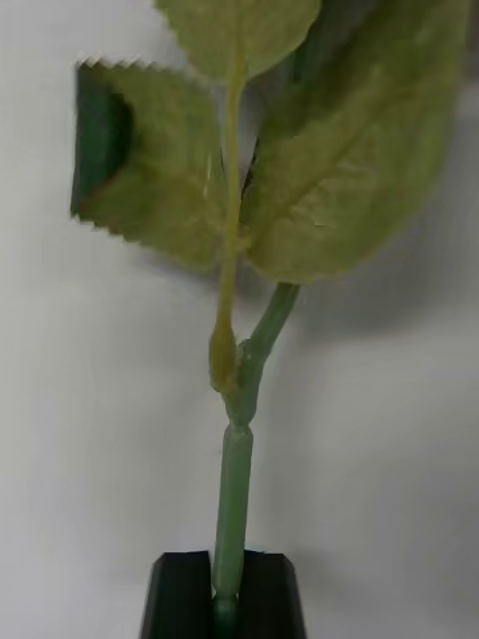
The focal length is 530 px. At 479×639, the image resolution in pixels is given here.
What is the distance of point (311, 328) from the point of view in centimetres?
11.3

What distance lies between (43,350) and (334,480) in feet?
0.234

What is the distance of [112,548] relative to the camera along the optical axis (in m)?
0.120

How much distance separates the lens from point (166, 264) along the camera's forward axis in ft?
0.379

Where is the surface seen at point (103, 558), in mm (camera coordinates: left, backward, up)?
(31, -120, -55)

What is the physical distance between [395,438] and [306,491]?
2.2 cm

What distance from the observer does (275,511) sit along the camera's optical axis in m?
0.116

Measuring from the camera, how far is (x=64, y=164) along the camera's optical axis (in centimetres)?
11.6

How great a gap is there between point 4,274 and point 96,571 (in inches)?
2.84

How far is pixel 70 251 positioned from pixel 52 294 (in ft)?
0.035

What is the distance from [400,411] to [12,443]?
0.289ft

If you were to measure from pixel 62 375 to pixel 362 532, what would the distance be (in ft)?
0.246

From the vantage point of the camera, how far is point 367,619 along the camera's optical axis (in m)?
0.115

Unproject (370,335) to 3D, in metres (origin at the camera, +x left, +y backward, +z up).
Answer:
(-0.028, -0.112, -0.003)

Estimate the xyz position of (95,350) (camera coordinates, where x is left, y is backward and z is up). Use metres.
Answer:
(0.033, -0.118, -0.007)

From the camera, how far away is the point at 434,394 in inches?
4.38

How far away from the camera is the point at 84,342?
0.387 feet

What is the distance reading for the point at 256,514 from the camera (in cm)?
11.6
